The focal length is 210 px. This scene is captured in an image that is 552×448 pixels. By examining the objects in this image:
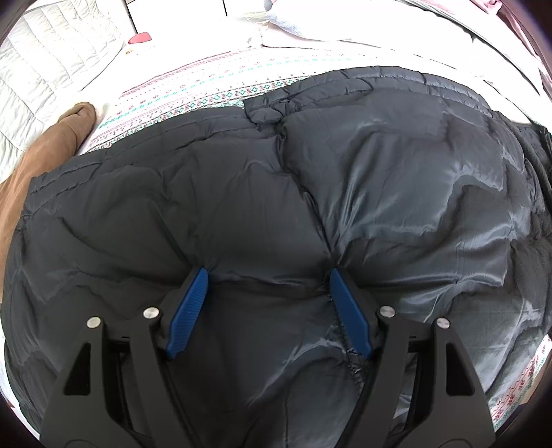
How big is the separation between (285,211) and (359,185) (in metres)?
0.053

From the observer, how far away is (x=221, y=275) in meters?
0.121

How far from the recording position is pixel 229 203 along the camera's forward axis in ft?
0.444

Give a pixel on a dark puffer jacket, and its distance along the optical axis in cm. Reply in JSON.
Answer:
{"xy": [276, 193], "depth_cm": 13.7}

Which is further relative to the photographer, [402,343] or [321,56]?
[321,56]

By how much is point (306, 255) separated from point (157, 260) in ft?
0.307

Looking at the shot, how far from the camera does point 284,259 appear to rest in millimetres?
118

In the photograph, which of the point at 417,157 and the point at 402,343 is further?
the point at 417,157

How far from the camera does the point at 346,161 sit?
143 millimetres

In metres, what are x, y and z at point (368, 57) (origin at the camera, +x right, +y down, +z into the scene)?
(0.204, -0.341, 0.317)

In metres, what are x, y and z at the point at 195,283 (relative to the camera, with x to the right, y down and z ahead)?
(-0.036, 0.030, 0.095)

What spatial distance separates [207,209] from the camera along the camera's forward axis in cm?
13.6

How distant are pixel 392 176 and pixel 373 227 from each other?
43 mm

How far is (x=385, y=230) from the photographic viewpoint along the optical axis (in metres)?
0.121

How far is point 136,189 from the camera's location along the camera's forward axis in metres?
0.149

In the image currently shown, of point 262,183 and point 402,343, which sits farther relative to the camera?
point 262,183

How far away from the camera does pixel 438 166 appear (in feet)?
0.436

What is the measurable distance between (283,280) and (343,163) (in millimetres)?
90
